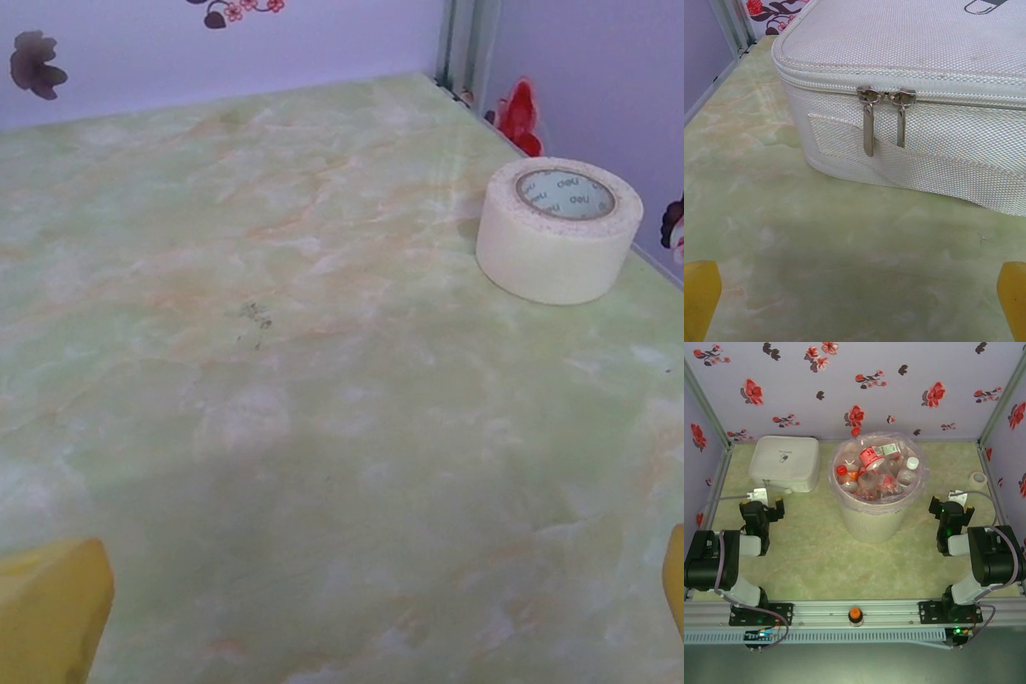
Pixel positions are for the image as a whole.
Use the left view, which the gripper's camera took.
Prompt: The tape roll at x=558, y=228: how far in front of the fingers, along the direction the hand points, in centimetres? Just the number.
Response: 15.5

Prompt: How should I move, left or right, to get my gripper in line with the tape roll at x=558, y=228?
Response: right

